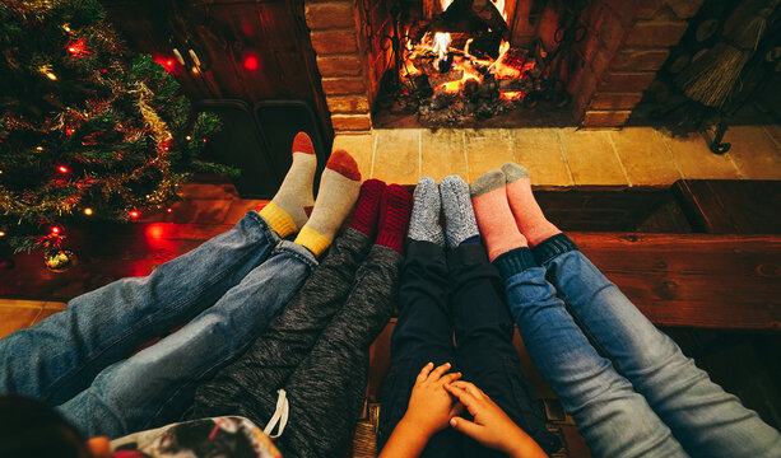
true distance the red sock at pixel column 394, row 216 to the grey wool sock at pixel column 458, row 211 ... 0.152 meters
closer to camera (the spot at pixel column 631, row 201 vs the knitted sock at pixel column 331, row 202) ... the knitted sock at pixel column 331, row 202
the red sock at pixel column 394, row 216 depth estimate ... 0.829 meters
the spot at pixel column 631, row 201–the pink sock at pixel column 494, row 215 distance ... 0.537 meters
